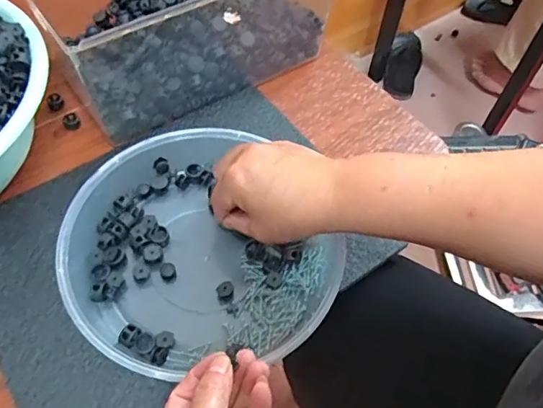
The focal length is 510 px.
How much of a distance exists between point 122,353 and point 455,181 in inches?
10.41

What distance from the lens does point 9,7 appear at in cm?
52.9

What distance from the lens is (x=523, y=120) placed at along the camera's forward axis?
1367 millimetres

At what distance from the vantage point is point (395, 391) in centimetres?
46.9

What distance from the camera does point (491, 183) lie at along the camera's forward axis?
33.6cm

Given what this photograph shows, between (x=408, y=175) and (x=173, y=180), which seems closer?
(x=408, y=175)

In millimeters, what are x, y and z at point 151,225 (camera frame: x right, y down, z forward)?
(-108, 19, 456)

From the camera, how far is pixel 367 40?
1.401 m

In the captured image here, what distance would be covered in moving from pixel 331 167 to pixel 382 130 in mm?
182

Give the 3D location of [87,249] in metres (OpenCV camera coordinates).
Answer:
(-0.160, 0.040, 0.442)

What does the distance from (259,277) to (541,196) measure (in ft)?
0.729

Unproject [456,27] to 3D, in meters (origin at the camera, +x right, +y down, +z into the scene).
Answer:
(0.578, -0.551, 1.581)

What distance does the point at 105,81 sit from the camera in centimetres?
56.5

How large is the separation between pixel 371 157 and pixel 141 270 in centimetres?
21.2

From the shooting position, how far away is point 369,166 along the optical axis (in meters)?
0.371

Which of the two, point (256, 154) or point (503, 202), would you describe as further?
point (256, 154)

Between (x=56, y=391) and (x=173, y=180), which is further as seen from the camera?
(x=173, y=180)

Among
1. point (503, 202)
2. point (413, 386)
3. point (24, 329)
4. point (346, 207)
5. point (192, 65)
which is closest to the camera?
point (503, 202)

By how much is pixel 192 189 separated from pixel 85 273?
0.412 ft

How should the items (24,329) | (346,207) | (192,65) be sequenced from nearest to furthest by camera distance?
(346,207), (24,329), (192,65)

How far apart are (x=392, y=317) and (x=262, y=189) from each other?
0.672 ft

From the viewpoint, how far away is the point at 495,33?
1.572 m

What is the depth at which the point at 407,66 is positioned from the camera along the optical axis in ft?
4.382
